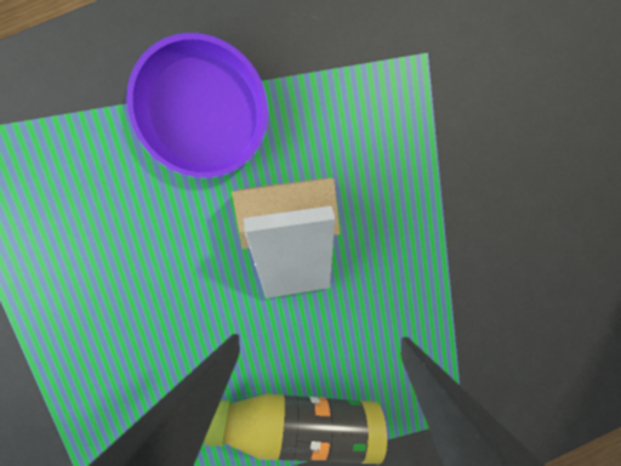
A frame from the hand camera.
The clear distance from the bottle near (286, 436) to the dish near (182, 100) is 0.17 metres.
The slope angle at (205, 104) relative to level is 0°.
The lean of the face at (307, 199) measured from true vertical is 90°.
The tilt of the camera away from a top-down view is 13°.
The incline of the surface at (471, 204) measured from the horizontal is 0°.
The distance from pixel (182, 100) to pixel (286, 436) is 0.25 metres.
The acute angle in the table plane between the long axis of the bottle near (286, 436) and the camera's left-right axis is 10°.
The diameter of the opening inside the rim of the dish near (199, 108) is 0.08 metres.
